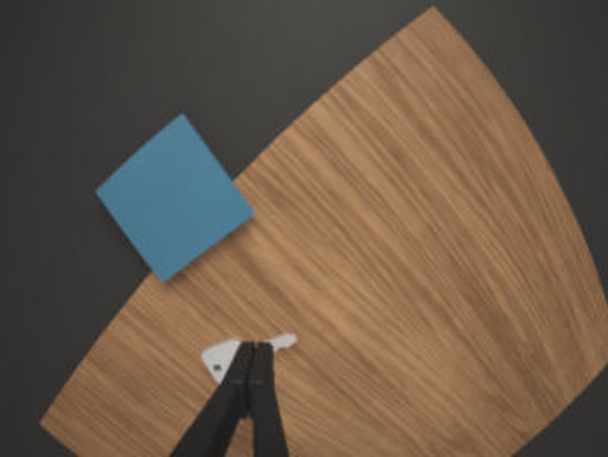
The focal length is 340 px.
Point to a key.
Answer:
(228, 346)

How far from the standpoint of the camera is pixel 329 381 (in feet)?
0.519

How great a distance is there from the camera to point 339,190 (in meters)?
0.141

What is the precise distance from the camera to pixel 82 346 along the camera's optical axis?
0.151m

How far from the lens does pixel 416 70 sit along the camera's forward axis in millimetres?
132

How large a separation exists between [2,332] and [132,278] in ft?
0.374

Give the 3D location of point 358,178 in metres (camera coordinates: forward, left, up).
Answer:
(0.140, -0.023, 0.021)

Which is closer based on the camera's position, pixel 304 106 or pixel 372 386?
pixel 304 106

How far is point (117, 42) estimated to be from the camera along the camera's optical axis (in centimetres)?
12.4

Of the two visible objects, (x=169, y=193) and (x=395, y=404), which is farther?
(x=395, y=404)

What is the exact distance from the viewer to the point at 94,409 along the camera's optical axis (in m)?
0.157

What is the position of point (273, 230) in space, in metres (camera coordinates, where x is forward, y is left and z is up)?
(0.143, 0.013, -0.001)

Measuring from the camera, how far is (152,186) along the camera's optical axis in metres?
0.133

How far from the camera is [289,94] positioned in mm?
134

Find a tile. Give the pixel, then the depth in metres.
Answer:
(174,198), 0.134 metres

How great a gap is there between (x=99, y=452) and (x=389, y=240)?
0.740 ft

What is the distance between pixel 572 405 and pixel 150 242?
11.92 inches

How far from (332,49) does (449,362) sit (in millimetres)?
161
